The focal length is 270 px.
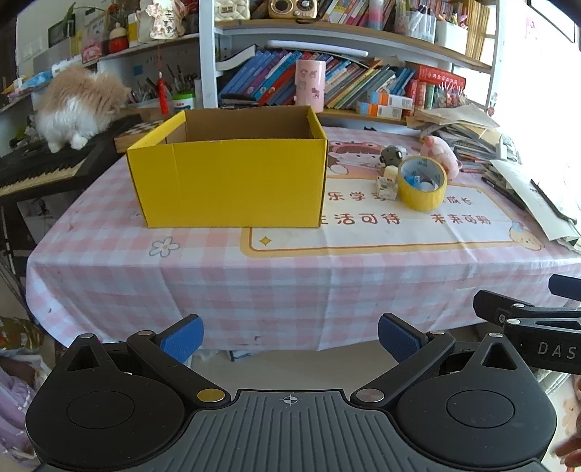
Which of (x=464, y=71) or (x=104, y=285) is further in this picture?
(x=464, y=71)

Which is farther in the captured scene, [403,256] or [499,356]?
[403,256]

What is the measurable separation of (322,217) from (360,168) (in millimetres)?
204

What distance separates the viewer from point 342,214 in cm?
37.5

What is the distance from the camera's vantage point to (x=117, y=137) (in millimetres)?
571

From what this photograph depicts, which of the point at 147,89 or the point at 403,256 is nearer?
the point at 403,256

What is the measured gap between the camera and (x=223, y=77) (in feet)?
2.34

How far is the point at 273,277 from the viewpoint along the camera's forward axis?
0.30 meters

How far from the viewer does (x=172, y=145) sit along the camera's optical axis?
0.867 ft

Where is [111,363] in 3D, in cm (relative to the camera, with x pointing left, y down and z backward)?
(5.5, 3.5, -6.4)

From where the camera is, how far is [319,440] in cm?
4.5

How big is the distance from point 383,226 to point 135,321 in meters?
0.39

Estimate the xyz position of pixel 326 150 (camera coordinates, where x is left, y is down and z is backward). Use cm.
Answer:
(-3.8, -10.8, -27.8)

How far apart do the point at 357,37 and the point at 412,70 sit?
213mm

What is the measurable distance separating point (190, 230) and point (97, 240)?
148 millimetres

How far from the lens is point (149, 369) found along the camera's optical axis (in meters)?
0.07

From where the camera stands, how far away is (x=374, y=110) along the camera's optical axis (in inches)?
29.20

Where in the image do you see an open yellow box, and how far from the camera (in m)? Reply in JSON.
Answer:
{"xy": [229, 182], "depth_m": 0.297}
